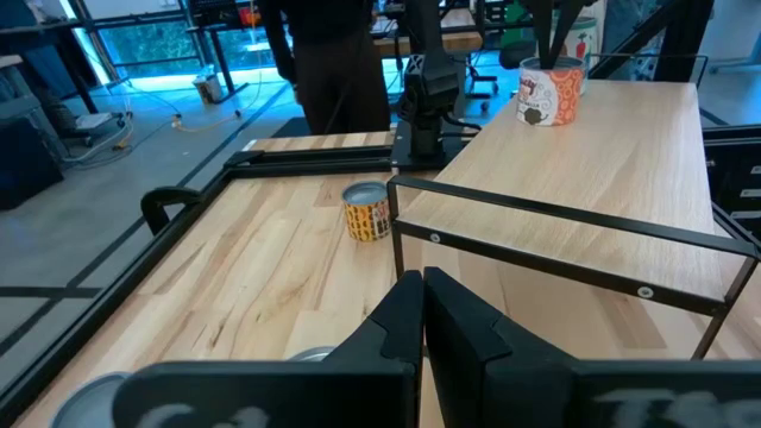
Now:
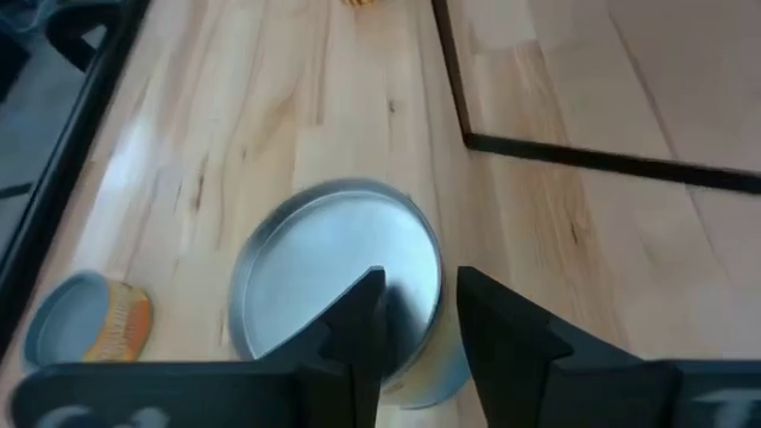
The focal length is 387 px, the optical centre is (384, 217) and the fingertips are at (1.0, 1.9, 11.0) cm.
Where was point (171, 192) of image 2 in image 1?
[196, 330]
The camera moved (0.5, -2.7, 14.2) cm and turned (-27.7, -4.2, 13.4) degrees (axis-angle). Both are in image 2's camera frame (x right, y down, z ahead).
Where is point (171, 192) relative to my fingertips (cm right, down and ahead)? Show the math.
Match in image 1: (196, 330)
Lens distortion: small
Corrected for the turn = (196, 330) rotated by (27.7, 4.2, -13.4) degrees = (245, 175)
Disparity in x = 245 − 171 = 74 px
Pixels from centre = 245 − 384 = -139 px
Depth = (focal length × move right − pixels from centre × move ahead) / disparity = (387 × 0.5 − (-139) × 14.2) / 74 = (193.5 − (-1973.8)) / 74 = 2167.3 / 74 = 29.3 cm
Right of the camera ≈ -16.3 cm
Down from the camera ≈ -2.0 cm
Offset = (right, down, depth) − fingertips = (-16.3, -2.0, 29.3) − (1.0, 1.9, 11.0) = (-17.3, -3.9, 18.3) cm
Between the fingers? no
